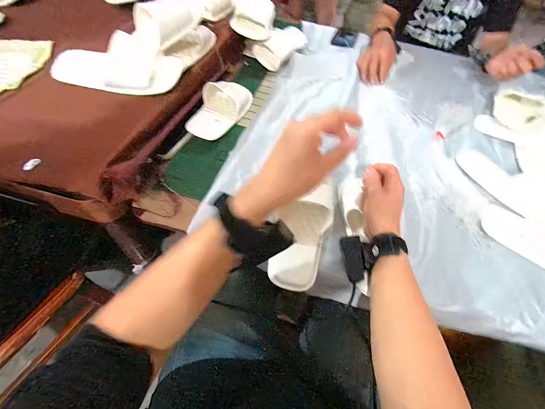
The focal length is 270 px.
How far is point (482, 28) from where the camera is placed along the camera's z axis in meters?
1.026

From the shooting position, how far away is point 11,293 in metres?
0.568

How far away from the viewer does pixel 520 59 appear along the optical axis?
0.708m

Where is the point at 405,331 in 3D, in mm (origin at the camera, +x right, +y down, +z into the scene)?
(164, 157, 330)

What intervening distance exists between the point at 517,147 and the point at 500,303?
1.409 ft

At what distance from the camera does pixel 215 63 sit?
65.5cm

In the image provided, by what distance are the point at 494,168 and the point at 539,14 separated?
1170mm

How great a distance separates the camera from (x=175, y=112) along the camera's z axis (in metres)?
0.547

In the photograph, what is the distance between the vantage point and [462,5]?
101.1 centimetres

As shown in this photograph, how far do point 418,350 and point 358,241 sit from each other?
0.158 metres

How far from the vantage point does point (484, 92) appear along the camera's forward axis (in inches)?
32.26

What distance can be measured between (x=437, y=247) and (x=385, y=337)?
0.214 metres

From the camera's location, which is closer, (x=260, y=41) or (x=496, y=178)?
(x=496, y=178)

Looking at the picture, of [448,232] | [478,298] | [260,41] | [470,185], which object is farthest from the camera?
[260,41]

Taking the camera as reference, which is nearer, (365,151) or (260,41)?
(365,151)

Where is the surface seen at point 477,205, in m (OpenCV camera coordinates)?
(0.397, 0.001, 0.516)

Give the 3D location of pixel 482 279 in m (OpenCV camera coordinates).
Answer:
(0.347, 0.123, 0.440)

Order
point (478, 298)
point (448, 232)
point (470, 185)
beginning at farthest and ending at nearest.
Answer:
point (470, 185) > point (448, 232) > point (478, 298)

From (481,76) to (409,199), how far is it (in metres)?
0.666

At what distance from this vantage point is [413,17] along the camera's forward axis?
1.085 meters

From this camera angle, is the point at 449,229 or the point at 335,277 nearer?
the point at 335,277

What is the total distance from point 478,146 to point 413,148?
0.541 feet

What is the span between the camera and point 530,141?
0.640 meters
